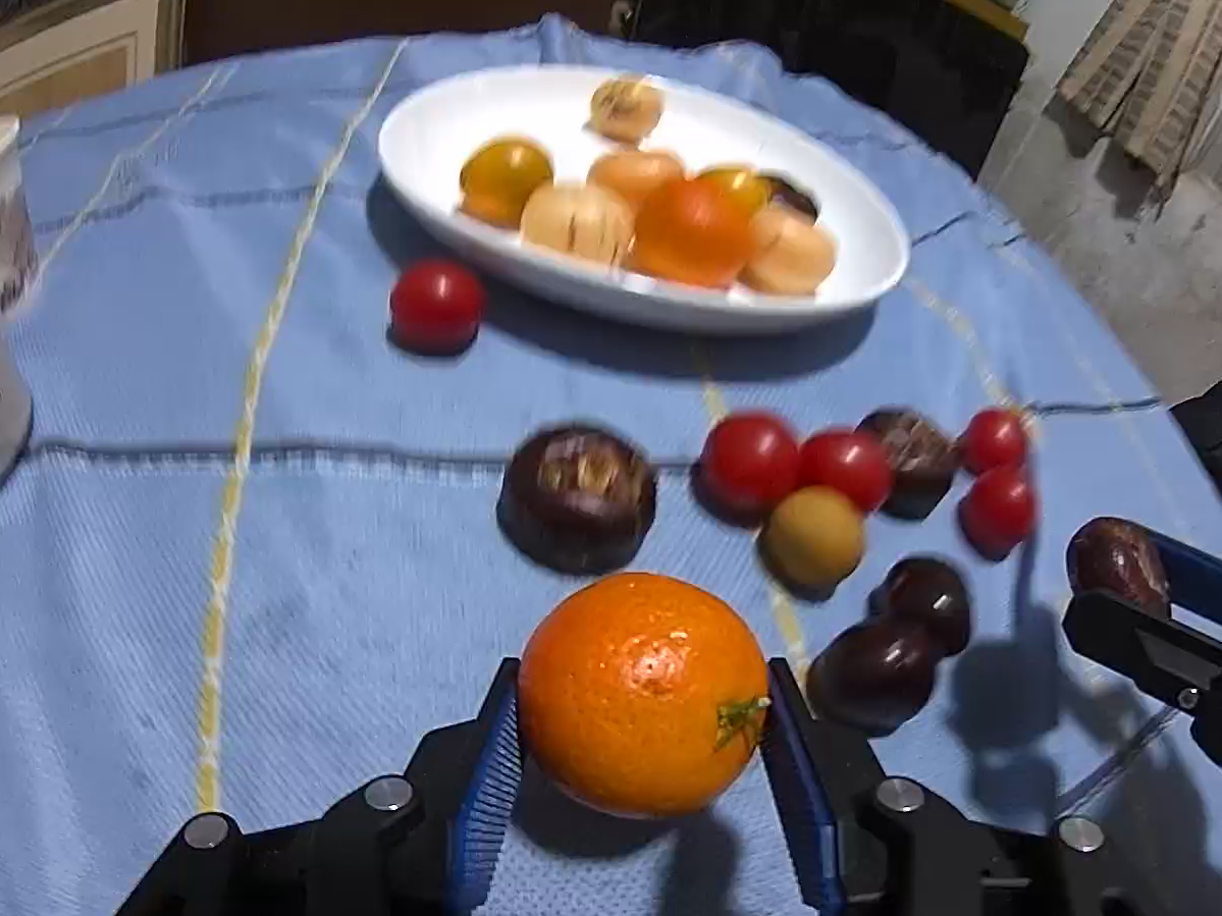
Input: Depth to the orange at (642,703), please.
Options: 3.7 inches | 2.5 inches | 5.5 inches
Output: 3.7 inches
Input: The orange at (642,703) — how wide is it in reality?
Options: 1.7 inches | 3.2 inches
Output: 1.7 inches
Input: Which is farther away in this picture, the dark fruit at (1112,555) or the pale round fruit at (575,220)?
Options: the pale round fruit | the dark fruit
Output: the pale round fruit
